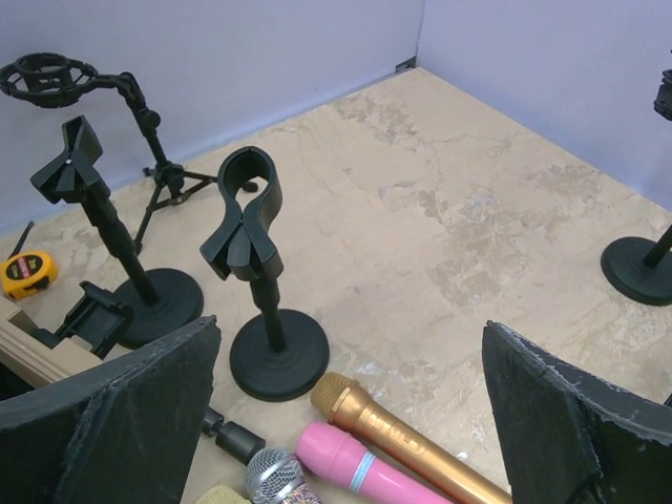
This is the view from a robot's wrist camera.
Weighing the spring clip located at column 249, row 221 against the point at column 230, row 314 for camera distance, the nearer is the spring clip located at column 249, row 221.
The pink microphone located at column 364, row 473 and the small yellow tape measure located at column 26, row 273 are 46.9 cm apart.
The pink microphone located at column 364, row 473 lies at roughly 39.5 cm from the camera.
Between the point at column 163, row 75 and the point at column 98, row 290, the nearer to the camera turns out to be the point at column 98, row 290.
